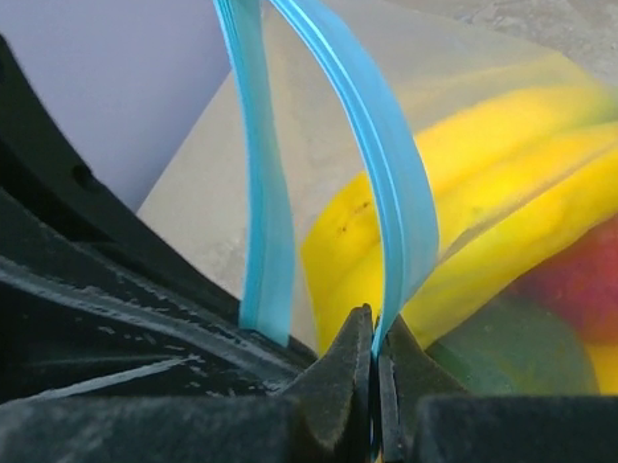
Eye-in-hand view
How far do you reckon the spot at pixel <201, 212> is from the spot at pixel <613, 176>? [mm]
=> Around 442 mm
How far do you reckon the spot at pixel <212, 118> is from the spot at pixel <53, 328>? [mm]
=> Around 469 mm
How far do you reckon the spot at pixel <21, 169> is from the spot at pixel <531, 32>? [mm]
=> Around 345 mm
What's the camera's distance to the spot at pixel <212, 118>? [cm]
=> Around 59.0 cm
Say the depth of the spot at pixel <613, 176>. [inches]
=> Around 6.6 in
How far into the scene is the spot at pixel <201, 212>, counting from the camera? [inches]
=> Around 22.2 in
